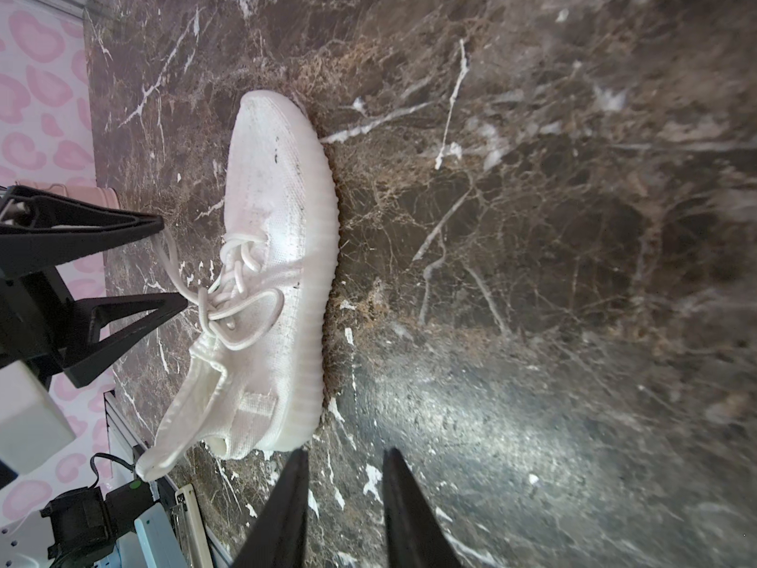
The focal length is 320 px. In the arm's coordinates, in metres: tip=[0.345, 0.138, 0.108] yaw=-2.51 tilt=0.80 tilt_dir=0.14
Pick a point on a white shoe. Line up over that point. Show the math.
White shoe: pixel (280, 265)
Where the gripper would land: (466, 370)
Error right in the image ≈ -0.111 m
Error up in the image ≈ 0.048 m
Image right, in the arm's axes = (cos(yaw), sin(yaw)) = (cos(-2.51), sin(-2.51)) = (-0.807, -0.590)
Image up, in the arm's axes = (-sin(yaw), cos(yaw)) = (0.590, -0.807)
Move = error right × image right + error up × image up = -0.111 × (-0.807, -0.590) + 0.048 × (0.590, -0.807) = (0.118, 0.027) m
Target = tip + move = (0.345, 0.138) + (0.118, 0.027) = (0.463, 0.165) m
Length of the move = √(0.118² + 0.027²) = 0.121 m
Already lined up (within 0.02 m)? 0.121 ≥ 0.02, so no
